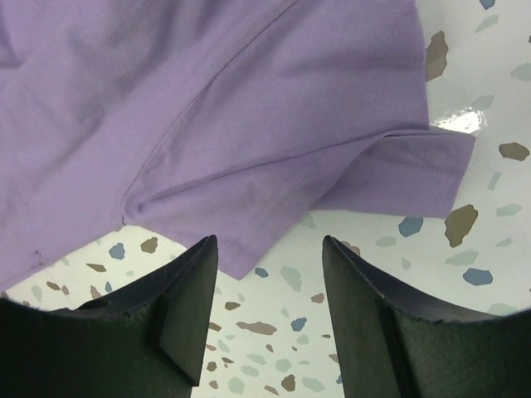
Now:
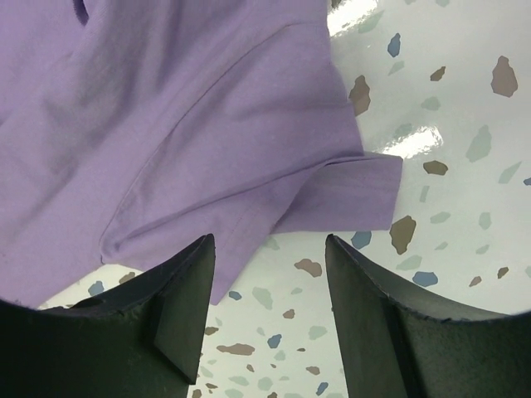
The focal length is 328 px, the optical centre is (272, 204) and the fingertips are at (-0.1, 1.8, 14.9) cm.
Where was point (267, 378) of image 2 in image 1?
[286, 360]
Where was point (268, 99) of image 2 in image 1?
[326, 52]
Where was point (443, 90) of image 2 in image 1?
out of view
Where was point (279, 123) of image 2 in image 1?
[333, 83]
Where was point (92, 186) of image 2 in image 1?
[118, 139]
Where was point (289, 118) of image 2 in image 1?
[347, 78]
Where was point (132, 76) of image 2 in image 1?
[170, 13]
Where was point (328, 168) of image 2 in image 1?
[386, 142]
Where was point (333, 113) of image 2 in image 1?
[400, 76]
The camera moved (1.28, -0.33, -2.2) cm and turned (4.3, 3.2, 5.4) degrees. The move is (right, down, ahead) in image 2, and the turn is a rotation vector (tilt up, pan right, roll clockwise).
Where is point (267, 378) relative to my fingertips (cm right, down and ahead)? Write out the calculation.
In image 1: (286, 360)
Lens distortion: small
With the camera's turn undone = (286, 360) rotated by (-4.3, -3.2, -5.4) degrees = (284, 390)
Disparity in x = 284 - 267 = 17 px
Pixels from centre = 284 - 272 = 12 px
Depth = (focal length · move right - pixels from centre · move ahead) / disparity = (328 · 1.28 - 12 · (-2.2)) / 17 = (419.84 - (-26.4)) / 17 = 446.24 / 17 = 26.2 cm
Right of the camera ≈ -0.4 cm
Down from the camera ≈ 14.1 cm
From the fingertips = (right, down, depth) - fingertips = (-0.4, 14.1, 26.2) - (-0.1, 1.8, 14.9) = (-0.3, 12.3, 11.3) cm
Between the fingers? no
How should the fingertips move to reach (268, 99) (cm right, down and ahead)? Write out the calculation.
In image 1: (326, 52)
Lens distortion: small
With the camera's turn undone = (326, 52) rotated by (-4.3, -3.2, -5.4) degrees = (293, 78)
Disparity in x = 293 - 268 = 25 px
Pixels from centre = 293 - 272 = 21 px
Depth = (focal length · move right - pixels from centre · move ahead) / disparity = (328 · 1.28 - 21 · (-2.2)) / 25 = (419.84 - (-46.2)) / 25 = 466.04 / 25 = 18.6 cm
Right of the camera = (x - centre x) · depth / focal length = (268 - 272) · 18.6 / 328 = -0.2 cm
Down from the camera = (y - centre y) · depth / focal length = (99 - 204) · 18.6 / 328 = -6.0 cm
From the fingertips = (right, down, depth) - fingertips = (-0.2, -6.0, 18.6) - (-0.1, 1.8, 14.9) = (-0.1, -7.8, 3.7) cm
Between the fingers? no
